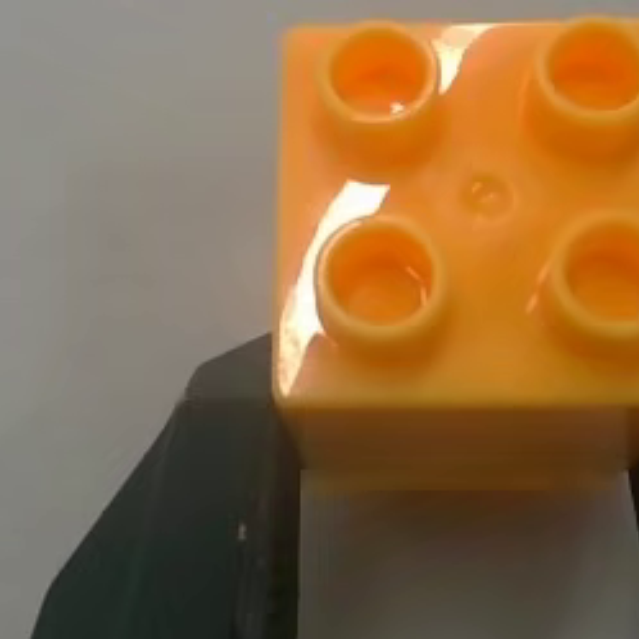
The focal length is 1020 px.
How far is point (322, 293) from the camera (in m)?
0.076
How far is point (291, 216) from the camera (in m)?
0.083
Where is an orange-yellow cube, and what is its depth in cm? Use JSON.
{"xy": [494, 309], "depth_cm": 7.9}
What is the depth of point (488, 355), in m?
0.078
